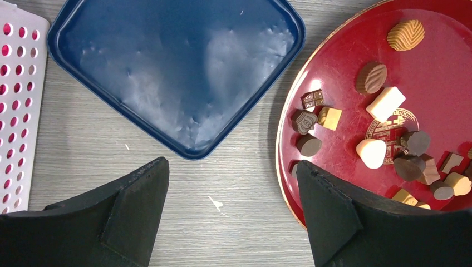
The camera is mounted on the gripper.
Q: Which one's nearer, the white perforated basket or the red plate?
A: Should be the white perforated basket.
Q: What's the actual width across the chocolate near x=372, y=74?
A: Probably around 27 mm.
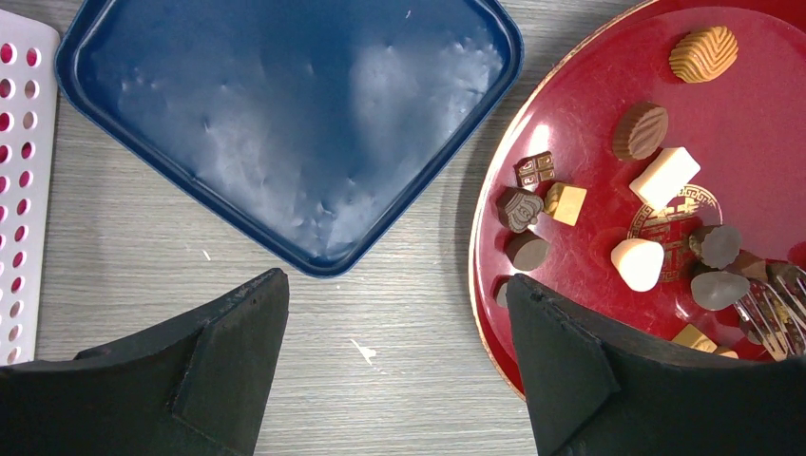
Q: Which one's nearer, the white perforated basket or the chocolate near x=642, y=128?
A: Should be the white perforated basket.
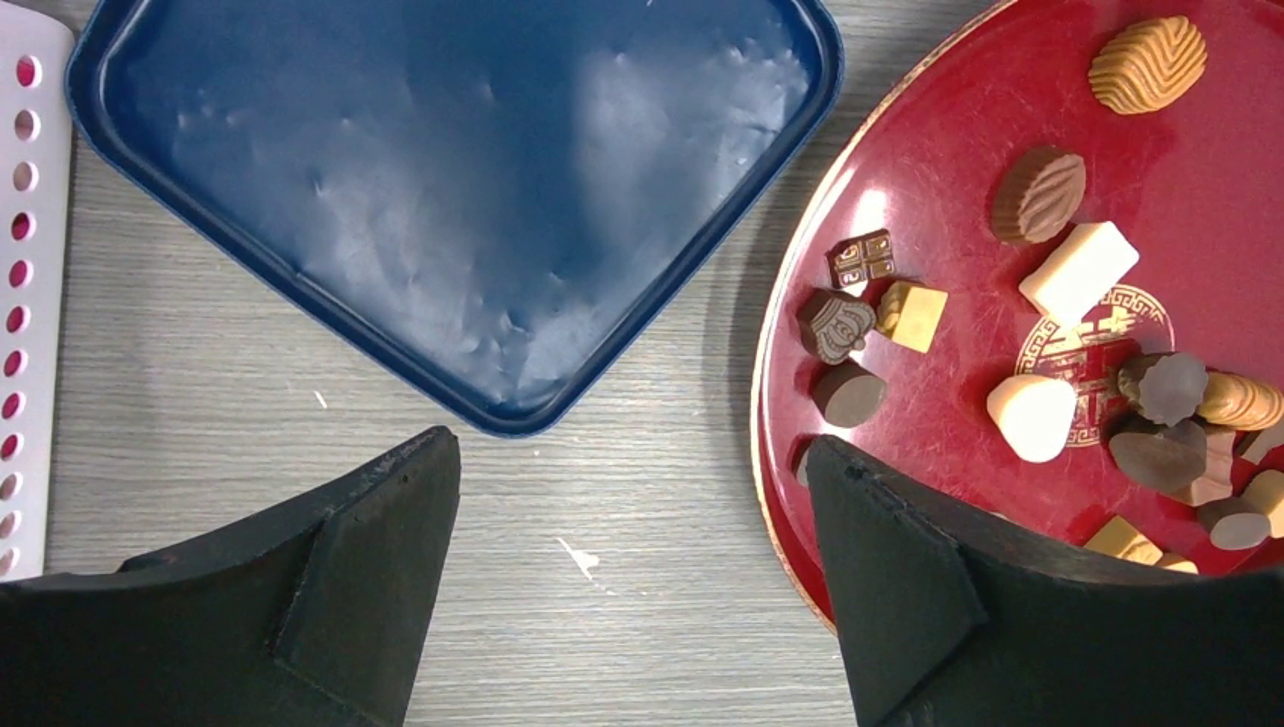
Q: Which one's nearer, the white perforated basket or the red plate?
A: Should be the white perforated basket.
